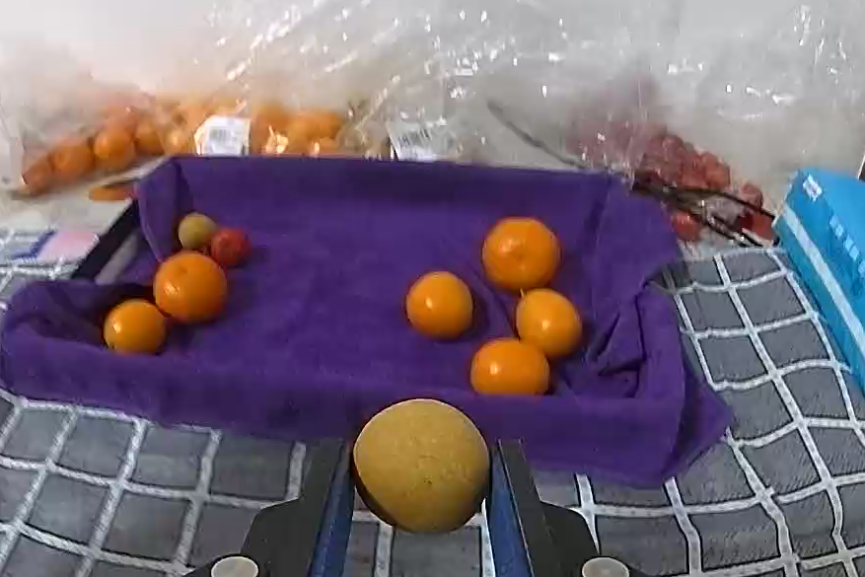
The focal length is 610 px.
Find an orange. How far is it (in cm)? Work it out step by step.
Pixel: (438, 302)
Endpoints: (405, 305), (472, 305)
Span in the image = 472 − 405 = 67 px
Actual span ≈ 3.4 cm
Distance from the camera = focal length × actual span ÷ span in the image = 610 × 3.4 ÷ 67 = 31.0 cm
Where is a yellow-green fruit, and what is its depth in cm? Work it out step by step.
Pixel: (421, 462)
Endpoints: (354, 465), (488, 465)
Span in the image = 488 − 354 = 134 px
Actual span ≈ 2.5 cm
Distance from the camera = focal length × actual span ÷ span in the image = 610 × 2.5 ÷ 134 = 11.4 cm
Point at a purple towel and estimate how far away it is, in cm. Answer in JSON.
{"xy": [312, 346], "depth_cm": 31.4}
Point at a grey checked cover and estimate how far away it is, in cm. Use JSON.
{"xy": [822, 475], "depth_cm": 23.1}
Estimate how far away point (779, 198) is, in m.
0.432
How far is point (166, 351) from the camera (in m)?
0.306
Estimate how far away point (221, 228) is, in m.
0.400
